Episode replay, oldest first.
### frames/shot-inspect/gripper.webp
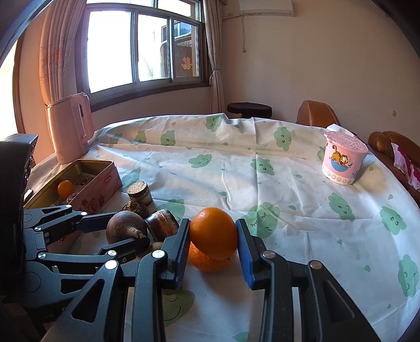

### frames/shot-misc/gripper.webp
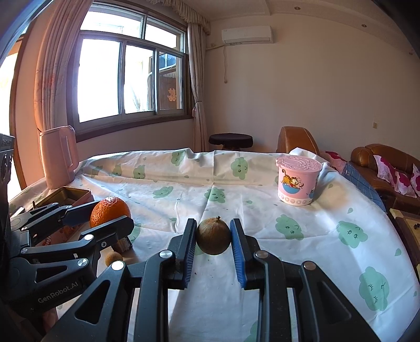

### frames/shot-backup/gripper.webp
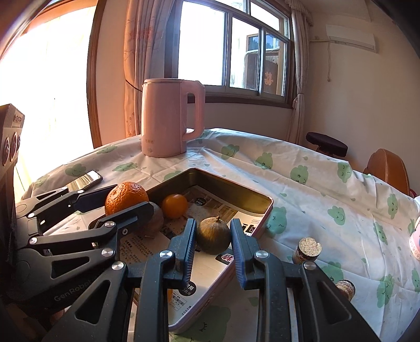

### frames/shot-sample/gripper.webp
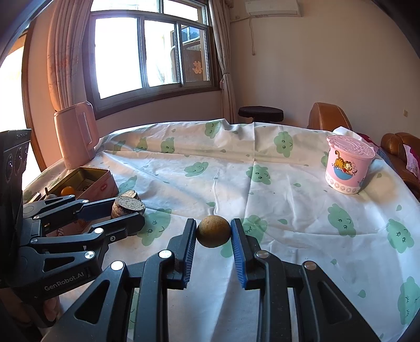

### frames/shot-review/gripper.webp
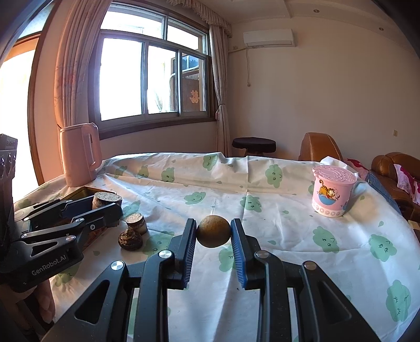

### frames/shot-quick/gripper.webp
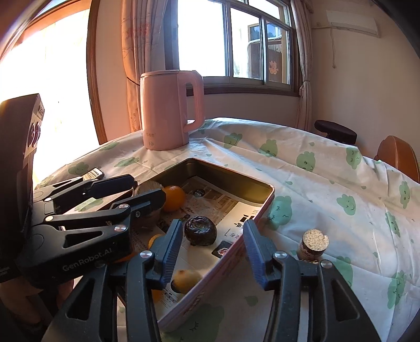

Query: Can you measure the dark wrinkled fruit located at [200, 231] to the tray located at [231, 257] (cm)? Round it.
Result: 5 centimeters.
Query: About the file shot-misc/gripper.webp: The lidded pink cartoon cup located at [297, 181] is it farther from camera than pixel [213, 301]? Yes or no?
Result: Yes.
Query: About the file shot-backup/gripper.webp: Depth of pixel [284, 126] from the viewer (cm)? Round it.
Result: 198 centimeters.
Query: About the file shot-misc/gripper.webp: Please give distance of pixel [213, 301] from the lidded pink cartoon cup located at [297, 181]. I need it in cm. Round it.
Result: 25 centimeters.
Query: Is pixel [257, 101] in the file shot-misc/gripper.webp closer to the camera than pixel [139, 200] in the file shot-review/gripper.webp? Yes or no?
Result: No.
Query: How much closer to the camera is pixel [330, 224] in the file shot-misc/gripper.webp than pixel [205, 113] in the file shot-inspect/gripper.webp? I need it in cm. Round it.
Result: 197 centimeters.
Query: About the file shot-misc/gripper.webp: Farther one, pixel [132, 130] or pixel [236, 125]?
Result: Pixel [236, 125].
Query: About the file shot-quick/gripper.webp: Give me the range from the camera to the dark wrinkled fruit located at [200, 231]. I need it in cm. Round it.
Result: 17 centimeters.
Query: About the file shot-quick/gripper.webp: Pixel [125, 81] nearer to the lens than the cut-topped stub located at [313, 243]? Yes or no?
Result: No.
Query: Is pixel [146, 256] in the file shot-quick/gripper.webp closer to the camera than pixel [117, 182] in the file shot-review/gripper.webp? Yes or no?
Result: Yes.
